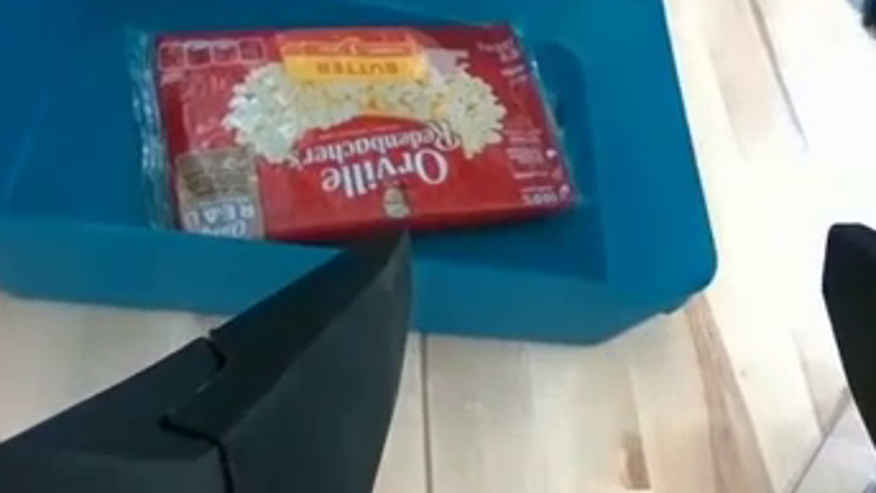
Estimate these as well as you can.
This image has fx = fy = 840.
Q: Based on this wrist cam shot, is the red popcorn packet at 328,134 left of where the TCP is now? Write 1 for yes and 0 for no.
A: 1
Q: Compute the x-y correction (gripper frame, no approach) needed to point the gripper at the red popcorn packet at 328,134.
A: 0.104 m to the left, 0.062 m down
